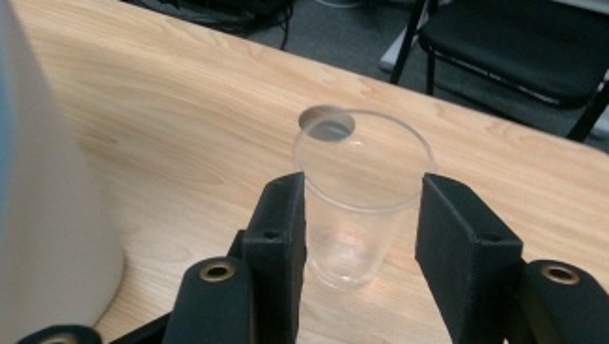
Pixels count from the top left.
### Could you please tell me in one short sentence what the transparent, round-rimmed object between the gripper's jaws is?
It is a clear plastic cup.

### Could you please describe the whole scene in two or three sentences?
A black two-jawed gripper is positioned around a clear, empty plastic cup on a light wood-grain table. A large whitish rounded object stands at the left edge, and there is a round hole in the tabletop behind the cup. Beyond the table, a black chair and some dark cables can be seen on a grey floor.

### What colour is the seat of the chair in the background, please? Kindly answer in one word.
Black

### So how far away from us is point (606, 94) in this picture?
Point (606, 94) sits about 74.6 cm away.

